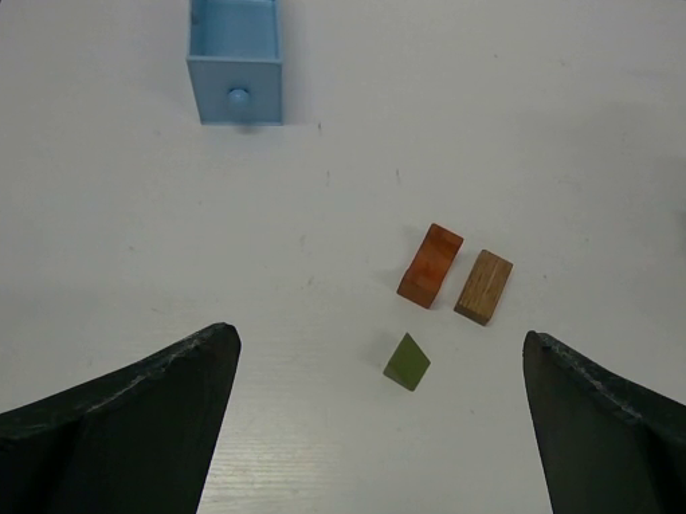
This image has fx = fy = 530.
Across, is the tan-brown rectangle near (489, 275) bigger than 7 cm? No.
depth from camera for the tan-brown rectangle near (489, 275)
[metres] Approximately 0.441 m.
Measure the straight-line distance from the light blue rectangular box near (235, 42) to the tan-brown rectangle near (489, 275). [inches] Approximately 13.3 in.
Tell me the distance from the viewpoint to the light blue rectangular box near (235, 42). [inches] Approximately 20.2 in.
